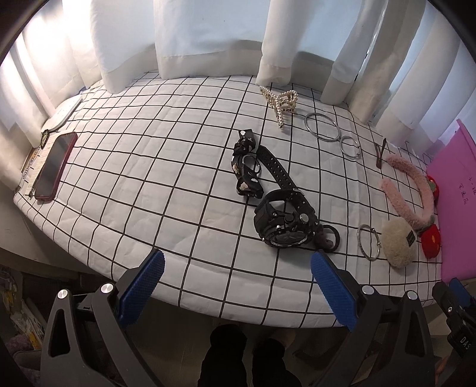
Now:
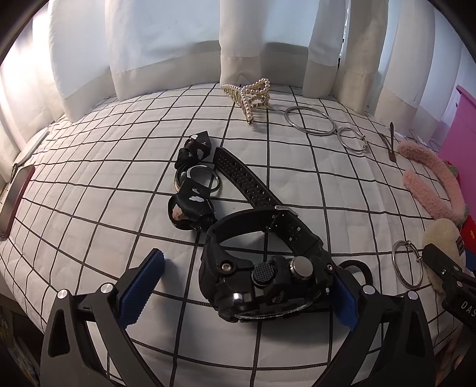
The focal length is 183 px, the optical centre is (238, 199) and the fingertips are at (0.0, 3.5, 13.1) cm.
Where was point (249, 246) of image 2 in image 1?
[276, 208]
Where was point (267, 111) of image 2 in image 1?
[292, 114]
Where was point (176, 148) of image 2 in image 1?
[228, 138]
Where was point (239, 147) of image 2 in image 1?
[271, 144]
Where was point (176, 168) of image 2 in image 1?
[233, 156]
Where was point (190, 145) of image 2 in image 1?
[244, 142]
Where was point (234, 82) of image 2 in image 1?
[269, 83]
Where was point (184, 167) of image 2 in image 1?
[240, 156]
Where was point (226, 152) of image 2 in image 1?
[267, 150]
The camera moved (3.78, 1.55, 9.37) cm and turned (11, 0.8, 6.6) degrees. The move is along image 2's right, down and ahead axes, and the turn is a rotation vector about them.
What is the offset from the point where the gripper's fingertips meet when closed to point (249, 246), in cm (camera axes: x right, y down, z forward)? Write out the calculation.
Same point in image 1: (276, 208)
Lens distortion: small
With the camera's turn undone = (276, 208) rotated by (-11, -0.8, -6.6) degrees = (277, 239)
Disparity in x = 277 − 249 = 28 px
Pixels from centre = 277 − 238 = 39 px
Depth = (focal length × move right − pixels from centre × move ahead) / disparity = (183 × 3.78 − 39 × 9.37) / 28 = (691.74 − 365.43) / 28 = 326.31 / 28 = 11.7 cm
Right of the camera = (x − centre x) × depth / focal length = (249 − 238) × 11.7 / 183 = 0.7 cm
Down from the camera = (y − centre y) × depth / focal length = (246 − 199) × 11.7 / 183 = 3.0 cm
From the fingertips = (right, down, depth) − fingertips = (0.7, 3.0, 11.7) − (0.0, 3.5, 13.1) = (0.7, -0.5, -1.4) cm
Is that point where the fingertips would close? yes
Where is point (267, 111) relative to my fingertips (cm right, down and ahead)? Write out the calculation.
Same point in image 1: (292, 114)
Lens distortion: too large to triangulate
Estimated depth ≈ 22.1 cm
Right of the camera ≈ 3.9 cm
Down from the camera ≈ -11.7 cm
From the fingertips = (right, down, depth) − fingertips = (3.9, -11.7, 22.1) − (0.0, 3.5, 13.1) = (3.9, -15.2, 9.0) cm
Is that point where the fingertips would close? no
